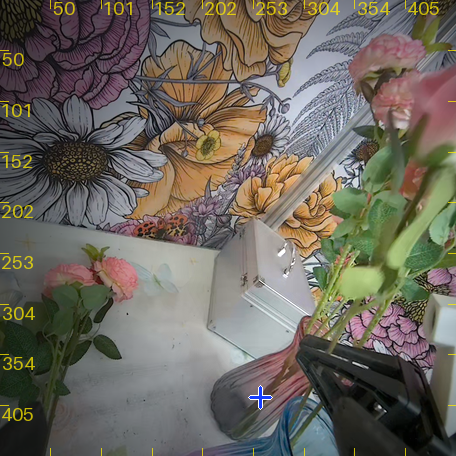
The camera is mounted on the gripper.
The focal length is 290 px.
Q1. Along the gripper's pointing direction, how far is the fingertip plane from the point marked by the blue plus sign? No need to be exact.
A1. 10 in

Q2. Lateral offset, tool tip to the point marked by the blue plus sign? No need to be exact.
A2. 4 in right

